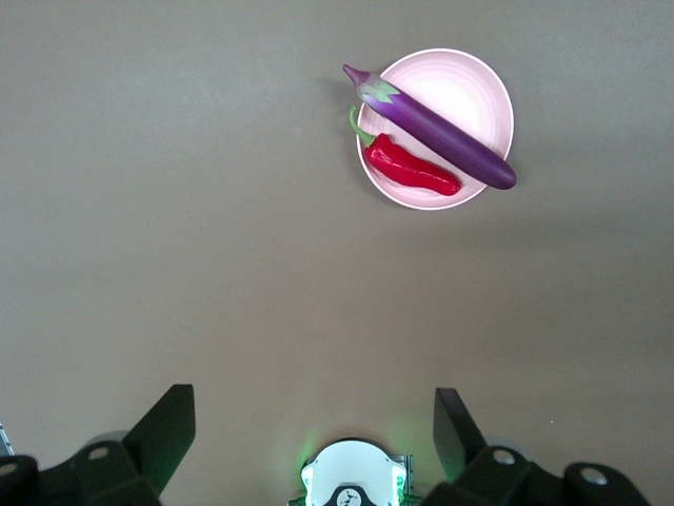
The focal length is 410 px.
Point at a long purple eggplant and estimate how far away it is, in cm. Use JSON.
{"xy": [464, 152], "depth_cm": 49.0}
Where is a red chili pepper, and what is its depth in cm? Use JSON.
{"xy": [405, 169], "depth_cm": 52.3}
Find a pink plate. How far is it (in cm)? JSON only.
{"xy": [450, 81], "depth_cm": 51.9}
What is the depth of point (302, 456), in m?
0.74
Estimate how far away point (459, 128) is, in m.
0.54
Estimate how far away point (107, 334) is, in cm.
67.7
